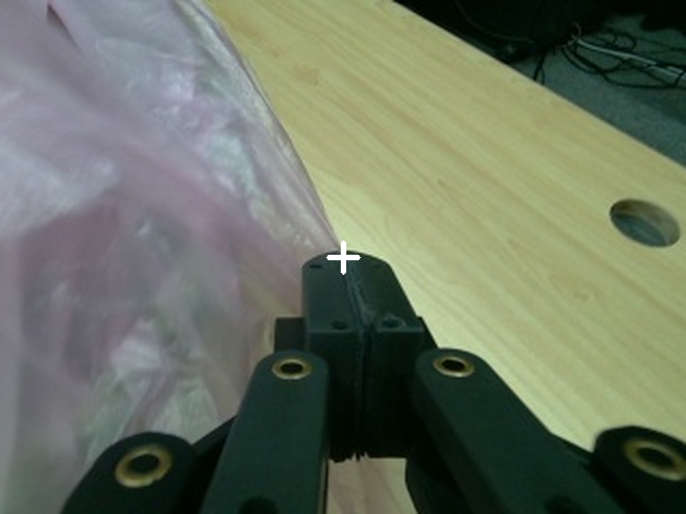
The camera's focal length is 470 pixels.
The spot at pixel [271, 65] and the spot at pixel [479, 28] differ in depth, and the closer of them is the spot at pixel [271, 65].
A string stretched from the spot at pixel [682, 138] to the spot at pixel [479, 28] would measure 0.7 m.
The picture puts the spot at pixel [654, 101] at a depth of 1.6 m.
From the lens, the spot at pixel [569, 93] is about 1.6 m away.
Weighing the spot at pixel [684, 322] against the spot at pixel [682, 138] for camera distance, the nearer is the spot at pixel [684, 322].
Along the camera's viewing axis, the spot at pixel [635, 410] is 0.3 m out.
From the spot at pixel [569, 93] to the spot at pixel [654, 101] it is 0.3 m.
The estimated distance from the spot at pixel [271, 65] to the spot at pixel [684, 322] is 0.4 m.
